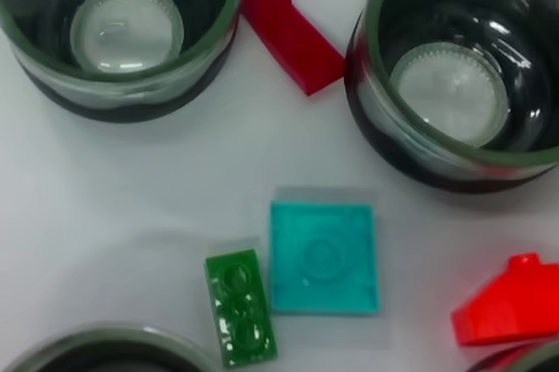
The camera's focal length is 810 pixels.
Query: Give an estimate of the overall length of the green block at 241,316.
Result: about 0.032 m
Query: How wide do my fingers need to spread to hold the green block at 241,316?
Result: about 0.016 m
